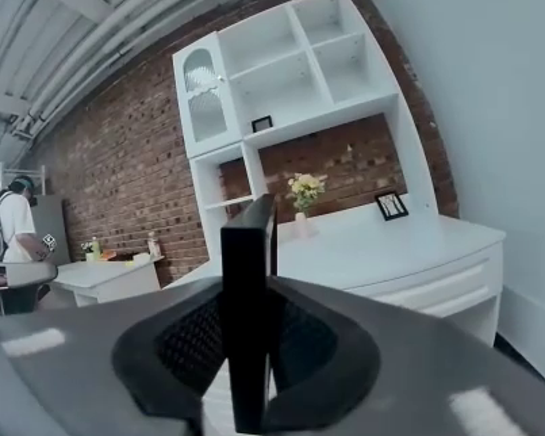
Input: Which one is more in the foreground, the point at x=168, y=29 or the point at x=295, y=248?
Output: point at x=295, y=248
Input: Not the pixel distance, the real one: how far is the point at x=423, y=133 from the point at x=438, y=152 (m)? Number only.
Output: 0.135
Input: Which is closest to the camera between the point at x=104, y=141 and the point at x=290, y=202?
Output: point at x=290, y=202
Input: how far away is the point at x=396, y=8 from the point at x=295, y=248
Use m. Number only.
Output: 1.402
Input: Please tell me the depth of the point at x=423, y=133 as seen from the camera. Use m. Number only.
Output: 0.942
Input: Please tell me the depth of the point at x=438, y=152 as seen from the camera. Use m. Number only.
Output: 0.944
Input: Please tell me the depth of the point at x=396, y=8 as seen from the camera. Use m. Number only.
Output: 0.684
